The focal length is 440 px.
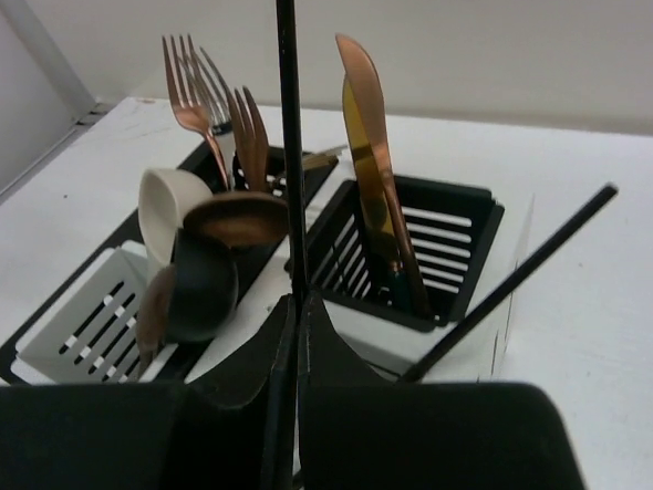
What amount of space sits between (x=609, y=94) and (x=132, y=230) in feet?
1.350

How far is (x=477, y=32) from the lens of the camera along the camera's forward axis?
398mm

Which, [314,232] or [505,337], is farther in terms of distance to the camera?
[505,337]

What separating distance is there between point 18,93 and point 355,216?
0.703 meters

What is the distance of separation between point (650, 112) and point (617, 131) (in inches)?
1.18

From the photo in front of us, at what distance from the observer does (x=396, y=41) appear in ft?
1.429

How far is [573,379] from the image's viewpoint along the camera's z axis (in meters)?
0.273

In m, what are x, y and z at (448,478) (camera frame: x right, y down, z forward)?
(0.008, 0.016, 0.029)

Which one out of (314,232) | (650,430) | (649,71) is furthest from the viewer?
(649,71)

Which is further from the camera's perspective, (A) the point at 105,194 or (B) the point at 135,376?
(A) the point at 105,194

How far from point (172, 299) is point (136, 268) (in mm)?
100

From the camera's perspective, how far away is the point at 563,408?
26.4cm

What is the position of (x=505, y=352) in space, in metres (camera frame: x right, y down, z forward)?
(0.117, 0.070, 0.286)

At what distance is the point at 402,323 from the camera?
0.176m

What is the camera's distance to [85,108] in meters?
0.750

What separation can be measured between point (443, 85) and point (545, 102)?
0.324 ft

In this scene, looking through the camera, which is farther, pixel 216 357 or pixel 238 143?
pixel 238 143

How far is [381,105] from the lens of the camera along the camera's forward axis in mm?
224

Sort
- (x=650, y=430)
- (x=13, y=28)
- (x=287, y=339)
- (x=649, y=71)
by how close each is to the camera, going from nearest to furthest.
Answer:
1. (x=287, y=339)
2. (x=650, y=430)
3. (x=649, y=71)
4. (x=13, y=28)

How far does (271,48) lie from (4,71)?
461mm

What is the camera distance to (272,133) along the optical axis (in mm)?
524

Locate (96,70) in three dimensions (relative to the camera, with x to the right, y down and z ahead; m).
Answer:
(-0.359, -0.273, 0.671)

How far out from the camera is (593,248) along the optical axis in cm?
33.1
